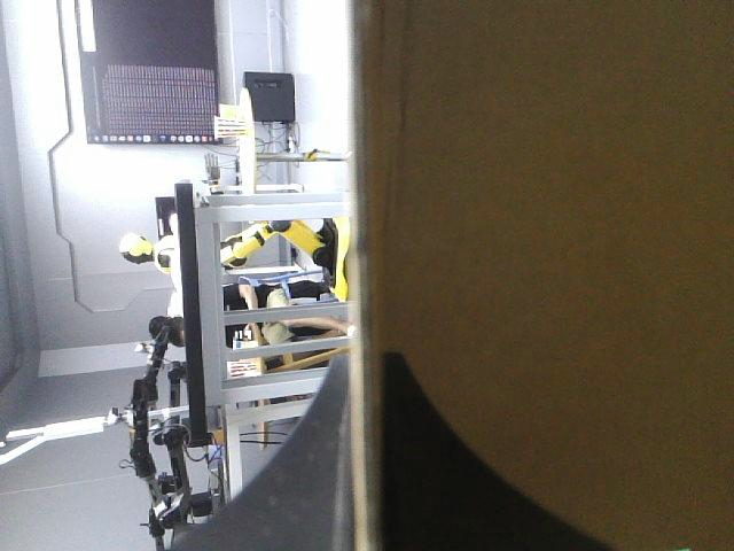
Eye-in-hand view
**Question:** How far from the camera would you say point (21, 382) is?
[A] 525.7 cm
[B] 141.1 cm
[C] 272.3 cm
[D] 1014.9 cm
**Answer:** A

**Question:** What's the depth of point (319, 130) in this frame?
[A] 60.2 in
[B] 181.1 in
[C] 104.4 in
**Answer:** B

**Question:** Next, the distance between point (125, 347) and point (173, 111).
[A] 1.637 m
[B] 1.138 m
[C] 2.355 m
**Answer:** C

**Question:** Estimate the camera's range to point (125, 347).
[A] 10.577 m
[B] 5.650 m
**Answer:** B

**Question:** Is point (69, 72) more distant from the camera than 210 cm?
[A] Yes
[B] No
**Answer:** A

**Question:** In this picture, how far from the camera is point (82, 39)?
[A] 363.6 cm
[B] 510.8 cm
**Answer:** B

